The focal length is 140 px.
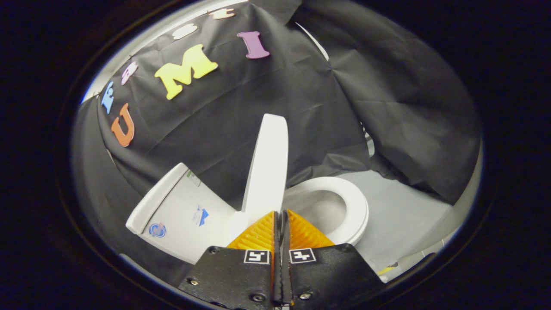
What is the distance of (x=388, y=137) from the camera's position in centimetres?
56.9

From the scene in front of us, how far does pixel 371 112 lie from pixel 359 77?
231 mm

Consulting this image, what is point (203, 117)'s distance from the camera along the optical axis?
74.2cm

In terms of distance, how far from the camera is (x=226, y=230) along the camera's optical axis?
15.38 inches

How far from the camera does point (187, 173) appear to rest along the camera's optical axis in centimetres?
40.5

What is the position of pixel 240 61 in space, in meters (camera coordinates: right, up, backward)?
(-0.245, 0.688, -0.635)

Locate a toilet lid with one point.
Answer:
[267, 165]

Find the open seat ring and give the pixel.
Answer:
(344, 206)

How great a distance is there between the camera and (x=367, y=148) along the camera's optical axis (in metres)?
0.921

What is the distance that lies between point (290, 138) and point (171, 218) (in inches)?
34.49

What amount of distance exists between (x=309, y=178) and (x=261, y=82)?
2.851 ft

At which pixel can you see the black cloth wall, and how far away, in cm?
[267,99], 80.8 cm

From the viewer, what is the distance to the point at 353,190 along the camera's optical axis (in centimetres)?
36.0

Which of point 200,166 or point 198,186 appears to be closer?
point 198,186

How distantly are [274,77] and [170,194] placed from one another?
2.919 ft

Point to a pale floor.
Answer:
[404, 215]

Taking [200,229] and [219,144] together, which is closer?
[200,229]

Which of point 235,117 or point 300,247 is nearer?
point 300,247

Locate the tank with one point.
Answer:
[181, 211]

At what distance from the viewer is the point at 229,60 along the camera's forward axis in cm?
61.2

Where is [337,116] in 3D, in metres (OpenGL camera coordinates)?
(0.390, 0.311, -0.834)

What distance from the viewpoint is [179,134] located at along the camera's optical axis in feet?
2.399
